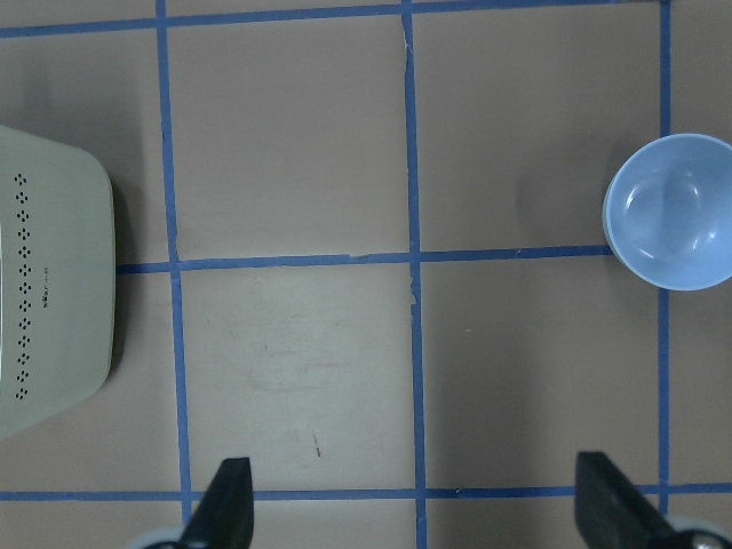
**Question:** Tell me the distance from the camera to the point at (61, 152).
**Answer:** around 457 millimetres

**Question:** What's the camera's distance to the point at (235, 57)?
**Answer:** around 517 millimetres

**Question:** In this picture, how far from the camera is the point at (62, 507)?
**Answer:** around 552 millimetres

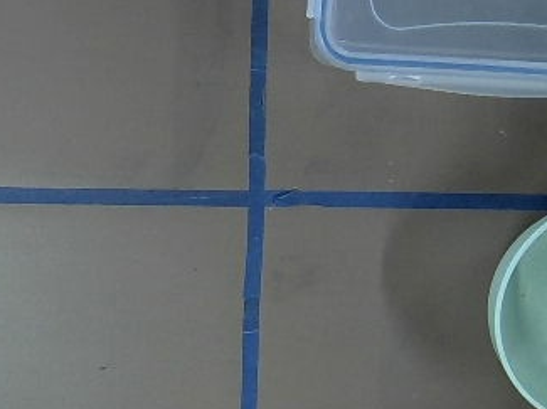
**Question:** Tell me the distance from the camera to the point at (483, 81).
**Answer:** around 436 millimetres

**Question:** What's the camera's distance to the point at (214, 125)?
**Answer:** around 477 millimetres

**Question:** In this picture, how far from the camera is the point at (93, 312)?
**Answer:** around 477 millimetres

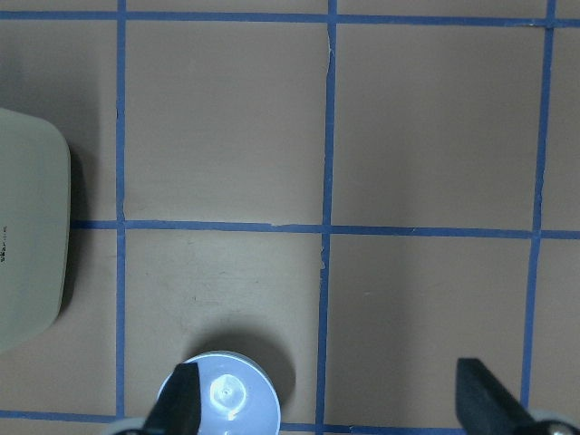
**Question:** Tell me the distance from the camera to the point at (272, 99).
**Answer:** around 481 millimetres

**Question:** What's the camera's distance to the point at (47, 363)?
**Answer:** around 505 millimetres

**Question:** In this picture, how far from the camera is the point at (553, 282)?
**Answer:** around 485 millimetres

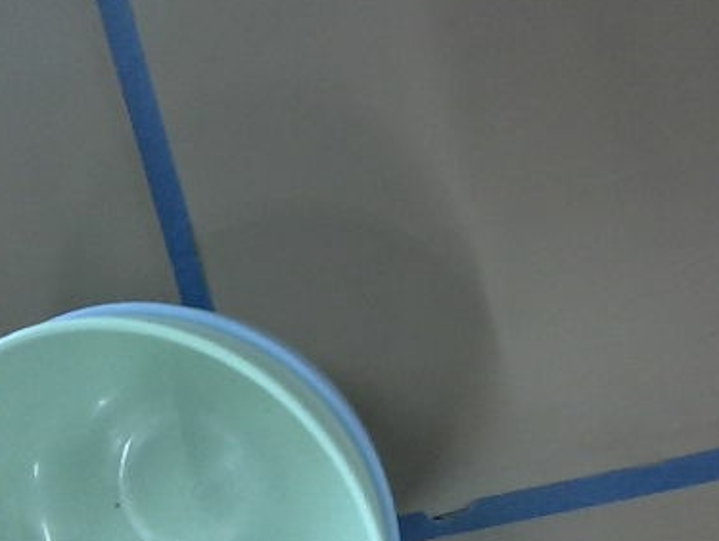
**Question:** Tell me the distance from the camera to the point at (37, 200).
**Answer:** around 309 millimetres

**Question:** What's the camera's distance to the point at (487, 467)?
**Answer:** around 300 millimetres

**Question:** In this picture, how far from the camera is the point at (629, 68)?
**Answer:** around 279 millimetres

